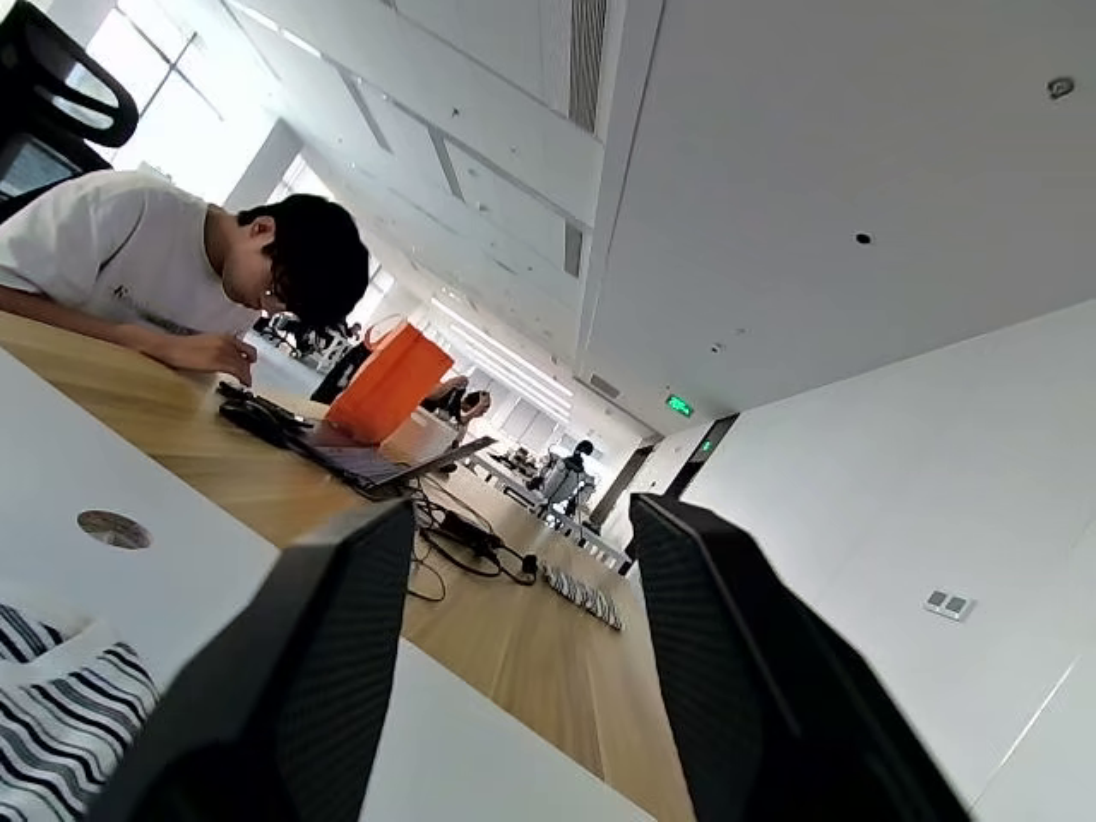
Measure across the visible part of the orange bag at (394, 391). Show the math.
True size: about 13.0 cm
Edges: (364, 366), (414, 408)
Size in pixels = sqrt((414 - 364)^2 + (408 - 366)^2) = 65 px
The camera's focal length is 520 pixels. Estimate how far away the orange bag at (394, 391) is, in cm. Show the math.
Depth = focal length * true size / size in pixels = 520 * 13.0 / 65 = 104.0 cm
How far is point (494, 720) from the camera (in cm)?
41.6
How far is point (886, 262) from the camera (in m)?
1.887
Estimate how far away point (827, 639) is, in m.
0.060
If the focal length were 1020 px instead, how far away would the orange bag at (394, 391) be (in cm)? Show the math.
Depth = focal length * true size / size in pixels = 1020 * 13.0 / 65 = 204.0 cm
